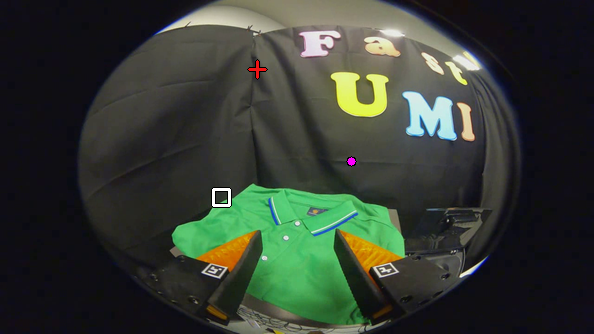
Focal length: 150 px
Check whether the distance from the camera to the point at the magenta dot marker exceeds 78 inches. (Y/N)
N
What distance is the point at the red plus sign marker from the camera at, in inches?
~27.0 inches
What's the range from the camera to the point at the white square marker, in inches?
~31.1 inches
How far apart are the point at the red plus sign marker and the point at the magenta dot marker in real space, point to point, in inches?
~33.9 inches
